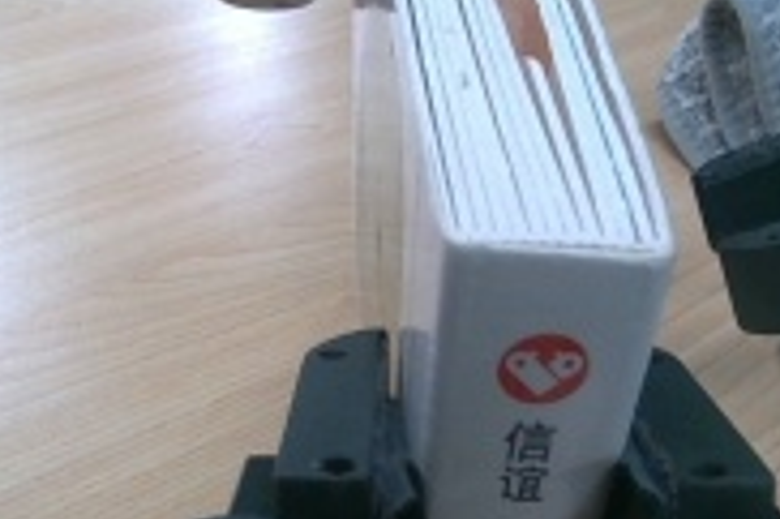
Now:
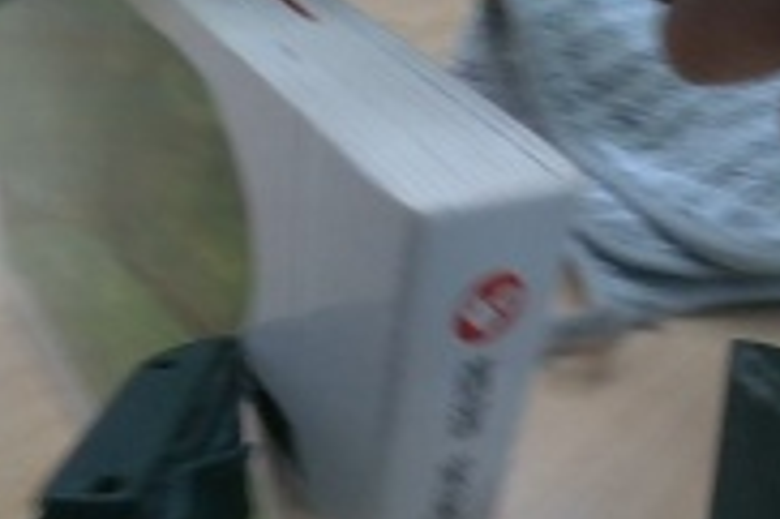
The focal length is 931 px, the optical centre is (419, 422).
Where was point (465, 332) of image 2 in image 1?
moved
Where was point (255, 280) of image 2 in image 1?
moved
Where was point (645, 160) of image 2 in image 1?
out of view
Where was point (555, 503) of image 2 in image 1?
out of view
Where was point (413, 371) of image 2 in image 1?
moved
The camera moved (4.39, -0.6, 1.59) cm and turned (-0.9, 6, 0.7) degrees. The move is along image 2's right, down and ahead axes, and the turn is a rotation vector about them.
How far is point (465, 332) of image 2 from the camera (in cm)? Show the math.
Same point in image 1: it moved, so can't triangulate
Depth: about 7.9 cm
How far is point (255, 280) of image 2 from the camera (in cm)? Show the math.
Same point in image 1: it moved, so can't triangulate
Depth: about 9.7 cm
